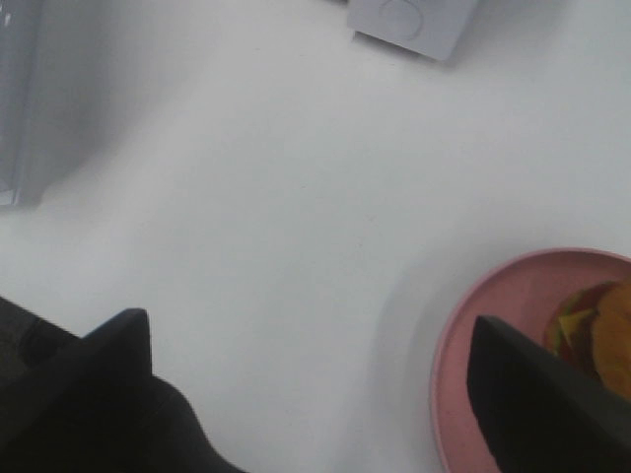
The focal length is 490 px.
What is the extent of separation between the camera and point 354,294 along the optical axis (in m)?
0.332

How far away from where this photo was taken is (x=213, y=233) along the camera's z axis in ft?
1.165

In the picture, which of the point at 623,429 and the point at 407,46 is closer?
the point at 623,429

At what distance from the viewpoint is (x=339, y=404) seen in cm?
30.5

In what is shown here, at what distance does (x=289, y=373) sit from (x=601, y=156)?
0.282m

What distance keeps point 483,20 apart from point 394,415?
0.331 metres

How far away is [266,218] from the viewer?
35.7 centimetres

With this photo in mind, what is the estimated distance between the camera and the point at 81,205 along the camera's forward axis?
0.370 m

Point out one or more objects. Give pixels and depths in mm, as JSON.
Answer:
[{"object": "round pink plate", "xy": [523, 294], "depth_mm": 320}, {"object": "burger", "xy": [603, 331], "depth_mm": 257}]

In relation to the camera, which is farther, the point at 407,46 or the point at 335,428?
the point at 407,46

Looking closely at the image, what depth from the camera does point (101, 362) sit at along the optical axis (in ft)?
0.303

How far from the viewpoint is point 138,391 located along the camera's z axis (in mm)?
95

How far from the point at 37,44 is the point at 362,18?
0.269 m

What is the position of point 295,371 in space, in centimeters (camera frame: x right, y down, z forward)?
(-1.3, 9.7, 31.4)

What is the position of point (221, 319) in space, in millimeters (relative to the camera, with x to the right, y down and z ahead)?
(-63, 67, 332)

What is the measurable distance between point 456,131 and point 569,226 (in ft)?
0.347

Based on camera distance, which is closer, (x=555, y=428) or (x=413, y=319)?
(x=555, y=428)

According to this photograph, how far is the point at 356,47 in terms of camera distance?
41.5 cm
